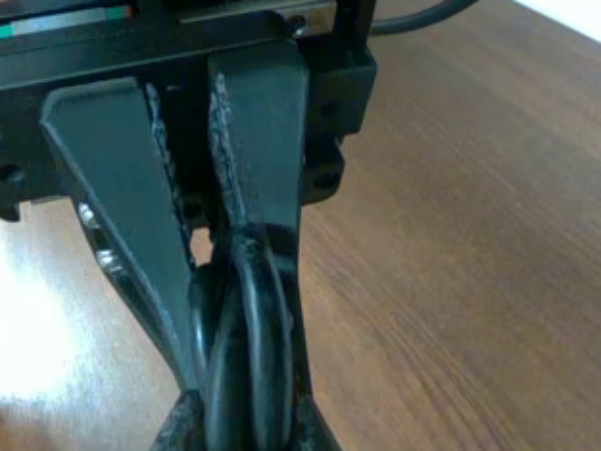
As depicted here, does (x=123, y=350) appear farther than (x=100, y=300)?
No

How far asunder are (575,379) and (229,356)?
1.352 feet

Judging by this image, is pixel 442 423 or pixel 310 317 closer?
pixel 442 423

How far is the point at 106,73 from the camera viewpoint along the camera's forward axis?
120mm

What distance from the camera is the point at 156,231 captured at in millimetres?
114

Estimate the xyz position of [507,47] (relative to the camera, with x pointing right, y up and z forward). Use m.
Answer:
(0.240, 0.209, 0.734)

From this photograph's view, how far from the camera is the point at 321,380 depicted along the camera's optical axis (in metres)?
0.47

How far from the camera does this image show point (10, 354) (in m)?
0.52

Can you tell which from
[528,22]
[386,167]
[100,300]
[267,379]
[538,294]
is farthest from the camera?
[528,22]

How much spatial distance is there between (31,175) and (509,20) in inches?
29.45

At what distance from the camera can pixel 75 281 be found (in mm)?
566

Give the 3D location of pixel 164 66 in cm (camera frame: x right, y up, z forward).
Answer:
(-2.8, 3.2, 12.4)

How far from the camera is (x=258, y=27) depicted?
13.0 cm

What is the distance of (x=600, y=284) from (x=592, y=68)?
0.30m

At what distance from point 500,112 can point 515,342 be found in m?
0.28

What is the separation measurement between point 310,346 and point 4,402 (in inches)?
9.71

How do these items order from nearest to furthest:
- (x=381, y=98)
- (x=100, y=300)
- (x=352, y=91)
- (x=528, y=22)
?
(x=352, y=91) → (x=100, y=300) → (x=381, y=98) → (x=528, y=22)

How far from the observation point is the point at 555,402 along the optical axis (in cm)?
43.2

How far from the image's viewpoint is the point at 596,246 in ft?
1.70

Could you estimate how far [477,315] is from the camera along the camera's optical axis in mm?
487

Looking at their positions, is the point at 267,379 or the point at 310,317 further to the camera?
the point at 310,317

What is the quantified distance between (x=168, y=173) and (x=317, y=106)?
0.05 metres

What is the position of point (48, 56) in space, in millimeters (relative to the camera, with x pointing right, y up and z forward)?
(-51, 34, 121)
